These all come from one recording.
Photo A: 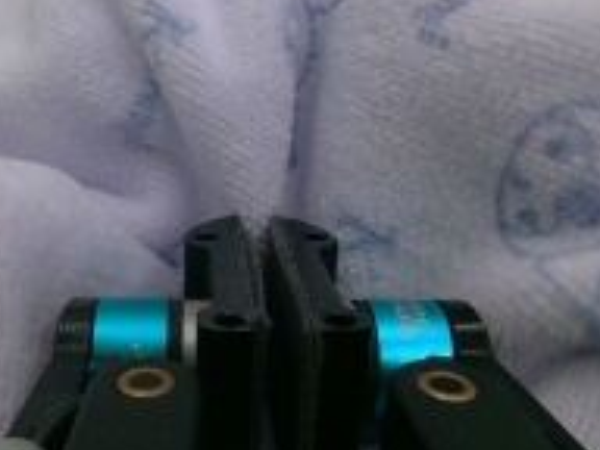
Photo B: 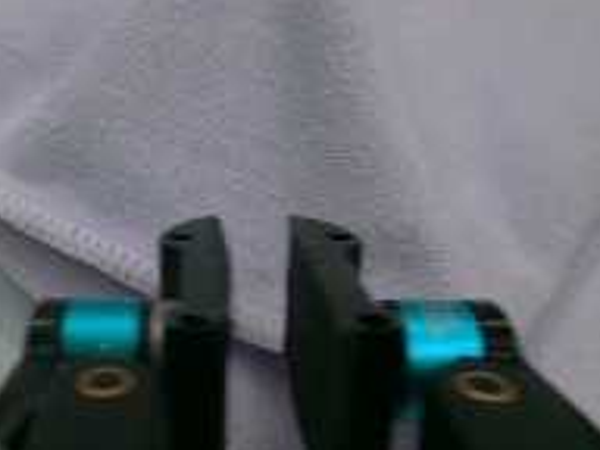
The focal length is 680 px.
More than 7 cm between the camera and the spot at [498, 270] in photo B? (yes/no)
Yes.

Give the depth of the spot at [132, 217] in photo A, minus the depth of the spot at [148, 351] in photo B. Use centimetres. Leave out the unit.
3.3

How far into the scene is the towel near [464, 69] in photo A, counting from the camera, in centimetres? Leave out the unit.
11.3

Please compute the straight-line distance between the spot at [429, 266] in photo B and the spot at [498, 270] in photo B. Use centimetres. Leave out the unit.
2.4

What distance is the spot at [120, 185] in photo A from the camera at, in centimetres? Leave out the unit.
11.7

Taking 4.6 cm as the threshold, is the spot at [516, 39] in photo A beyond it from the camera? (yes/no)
Yes.

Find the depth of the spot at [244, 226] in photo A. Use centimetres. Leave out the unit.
11.1

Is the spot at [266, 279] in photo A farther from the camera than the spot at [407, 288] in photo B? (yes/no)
No.

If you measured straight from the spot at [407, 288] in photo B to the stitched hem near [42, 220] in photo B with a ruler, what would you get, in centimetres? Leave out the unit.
6.8

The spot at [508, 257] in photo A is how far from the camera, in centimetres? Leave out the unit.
10.5

